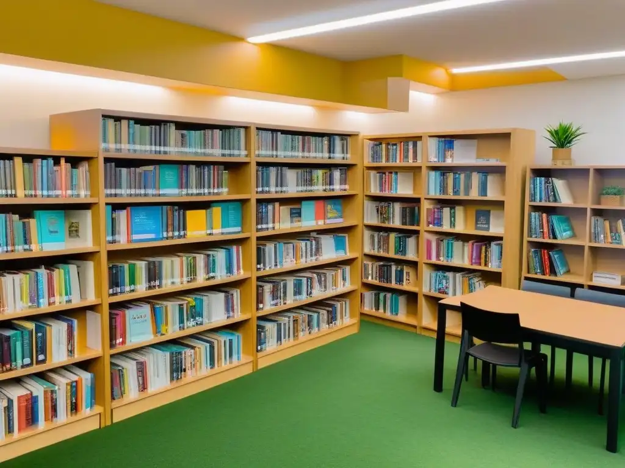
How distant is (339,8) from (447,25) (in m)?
0.99

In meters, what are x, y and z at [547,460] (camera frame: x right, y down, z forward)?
(1.51, 1.46, 3.58)

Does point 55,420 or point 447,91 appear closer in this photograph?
point 55,420

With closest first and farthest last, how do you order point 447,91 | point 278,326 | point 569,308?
point 569,308, point 278,326, point 447,91

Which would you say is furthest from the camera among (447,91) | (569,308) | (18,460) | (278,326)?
(447,91)

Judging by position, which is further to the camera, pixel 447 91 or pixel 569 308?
pixel 447 91

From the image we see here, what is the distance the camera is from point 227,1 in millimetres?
3820

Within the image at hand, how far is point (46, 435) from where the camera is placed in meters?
3.74

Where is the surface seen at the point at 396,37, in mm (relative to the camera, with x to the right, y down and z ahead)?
(738, -1731, 4910)

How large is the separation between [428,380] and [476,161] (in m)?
2.39

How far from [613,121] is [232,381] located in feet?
15.4

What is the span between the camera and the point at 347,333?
20.6 ft

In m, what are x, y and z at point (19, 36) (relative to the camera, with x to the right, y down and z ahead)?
(-1.88, -1.27, 3.58)

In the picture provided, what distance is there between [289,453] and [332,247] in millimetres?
2747

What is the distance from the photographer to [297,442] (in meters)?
3.82

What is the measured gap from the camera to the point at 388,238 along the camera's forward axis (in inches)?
259

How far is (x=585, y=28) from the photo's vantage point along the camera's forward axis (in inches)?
175

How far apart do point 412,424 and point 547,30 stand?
10.8 feet

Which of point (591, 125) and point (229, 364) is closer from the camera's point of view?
point (229, 364)

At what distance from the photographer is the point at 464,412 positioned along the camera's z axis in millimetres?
4297

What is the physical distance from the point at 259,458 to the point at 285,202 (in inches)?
113

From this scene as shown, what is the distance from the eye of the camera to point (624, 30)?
4.46m

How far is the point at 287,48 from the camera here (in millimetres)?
5395
